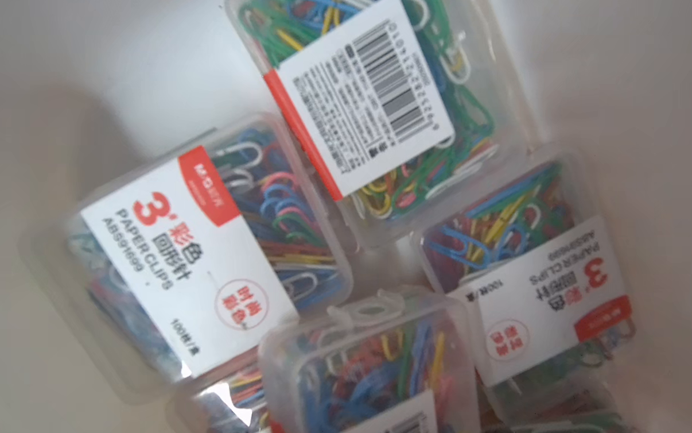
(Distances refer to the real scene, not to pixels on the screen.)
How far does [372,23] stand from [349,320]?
6.7 centimetres

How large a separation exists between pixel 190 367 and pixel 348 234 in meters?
0.06

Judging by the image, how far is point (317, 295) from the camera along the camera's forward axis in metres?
0.11

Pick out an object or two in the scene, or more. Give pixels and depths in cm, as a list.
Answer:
- top case [376, 383]: 8.6 cm

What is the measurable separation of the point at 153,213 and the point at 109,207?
1.0cm

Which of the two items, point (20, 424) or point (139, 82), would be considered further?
point (139, 82)

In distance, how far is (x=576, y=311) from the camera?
112 millimetres

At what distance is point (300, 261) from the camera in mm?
106

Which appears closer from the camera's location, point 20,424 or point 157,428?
point 20,424

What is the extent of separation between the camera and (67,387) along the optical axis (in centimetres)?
9.6

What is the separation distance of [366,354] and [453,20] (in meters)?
0.08

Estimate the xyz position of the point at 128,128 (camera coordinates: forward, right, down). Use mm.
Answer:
(120, -64, -24)

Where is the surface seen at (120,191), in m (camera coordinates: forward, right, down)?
(0.096, -0.054, -0.005)

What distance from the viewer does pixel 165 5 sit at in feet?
0.38

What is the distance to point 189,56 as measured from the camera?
0.12 metres

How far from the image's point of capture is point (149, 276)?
0.10 metres

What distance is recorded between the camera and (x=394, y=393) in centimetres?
8.7
